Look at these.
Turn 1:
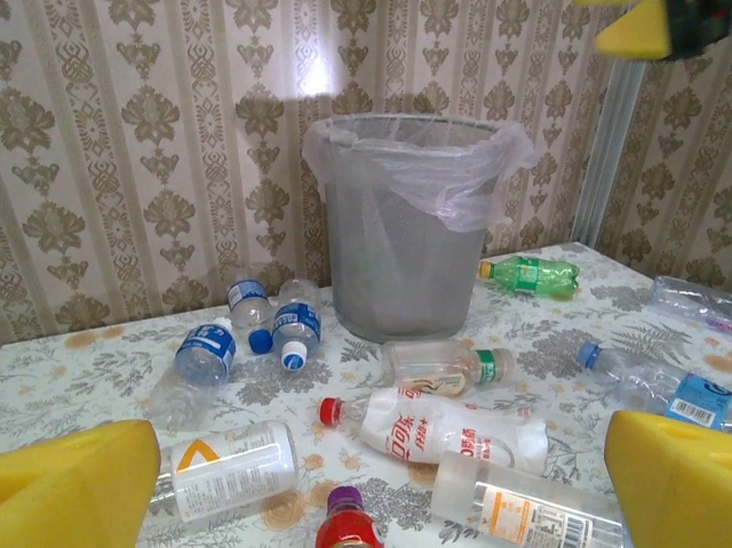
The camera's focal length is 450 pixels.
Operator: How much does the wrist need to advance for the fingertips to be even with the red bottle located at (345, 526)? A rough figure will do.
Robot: 155 millimeters
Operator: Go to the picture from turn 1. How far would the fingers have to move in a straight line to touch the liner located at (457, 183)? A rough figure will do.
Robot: 434 millimeters
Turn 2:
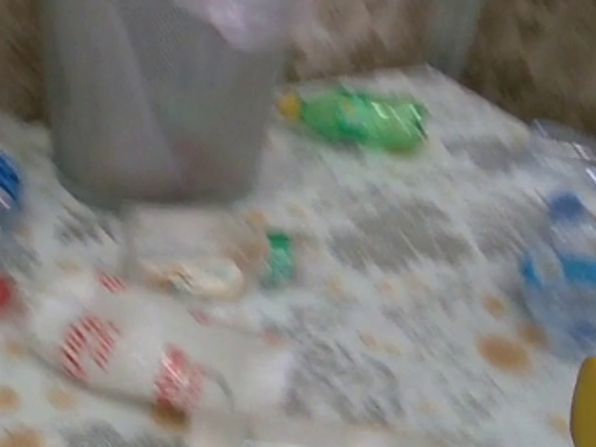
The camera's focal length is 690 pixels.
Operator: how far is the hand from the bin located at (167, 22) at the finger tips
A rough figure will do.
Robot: 443 millimeters
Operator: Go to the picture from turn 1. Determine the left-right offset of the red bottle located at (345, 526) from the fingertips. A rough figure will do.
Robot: 21 millimeters to the left
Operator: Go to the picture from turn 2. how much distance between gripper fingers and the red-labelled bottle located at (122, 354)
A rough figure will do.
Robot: 373 millimeters
